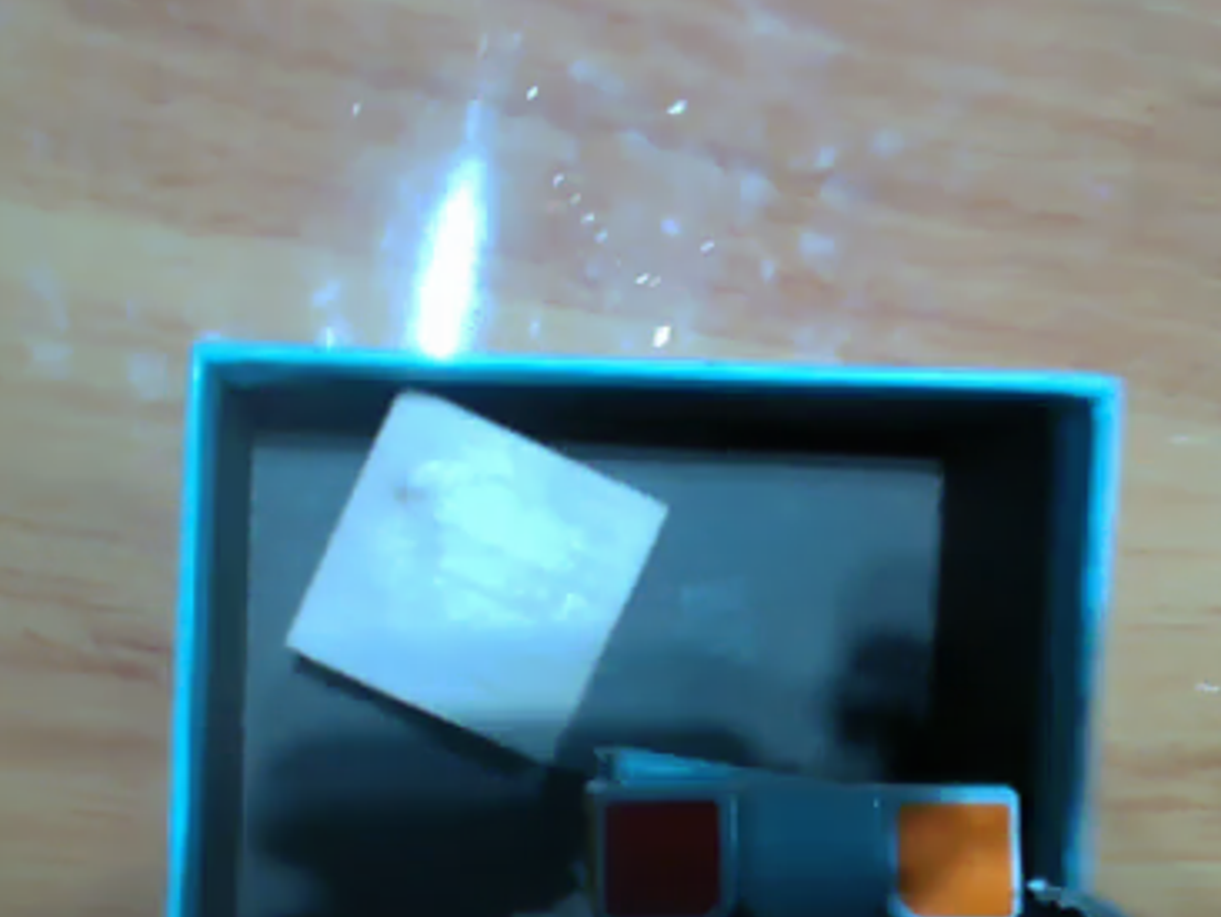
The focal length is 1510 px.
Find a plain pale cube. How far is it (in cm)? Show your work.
Location: (495, 541)
Endpoints: (342, 514), (608, 636)
Size in pixels = √((608 − 342)² + (636 − 514)²) = 293 px
Real size ≈ 4.8 cm
Distance from the camera = focal length × real size / size in pixels = 1510 × 4.8 / 293 = 24.7 cm
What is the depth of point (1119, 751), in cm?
32.2
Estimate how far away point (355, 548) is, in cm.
24.7
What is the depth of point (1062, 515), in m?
0.25
